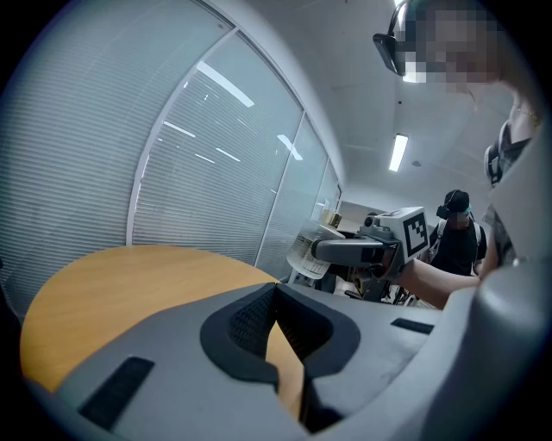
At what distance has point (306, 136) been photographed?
1439 millimetres

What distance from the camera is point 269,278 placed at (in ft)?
2.310

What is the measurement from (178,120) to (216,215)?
2.117 feet

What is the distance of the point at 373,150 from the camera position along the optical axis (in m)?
2.648

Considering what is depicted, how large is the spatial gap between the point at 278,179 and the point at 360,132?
8.862ft

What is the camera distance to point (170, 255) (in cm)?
55.5

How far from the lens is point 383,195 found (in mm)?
3109

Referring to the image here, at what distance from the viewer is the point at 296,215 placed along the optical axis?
178.7 cm

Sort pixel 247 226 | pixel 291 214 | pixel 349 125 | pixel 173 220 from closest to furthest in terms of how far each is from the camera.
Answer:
1. pixel 173 220
2. pixel 247 226
3. pixel 291 214
4. pixel 349 125

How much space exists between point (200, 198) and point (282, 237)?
1130mm

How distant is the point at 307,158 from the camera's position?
160.0cm

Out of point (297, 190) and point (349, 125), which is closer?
point (297, 190)

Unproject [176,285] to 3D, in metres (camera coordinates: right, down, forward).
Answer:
(-0.375, 0.246, 0.387)

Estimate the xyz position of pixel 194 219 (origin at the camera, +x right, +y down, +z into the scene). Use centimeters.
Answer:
(-53.3, -0.6, 76.5)

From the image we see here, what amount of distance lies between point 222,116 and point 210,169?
0.360 m

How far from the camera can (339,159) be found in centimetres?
259.7

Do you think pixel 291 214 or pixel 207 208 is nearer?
pixel 207 208

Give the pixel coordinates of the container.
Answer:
(308, 252)
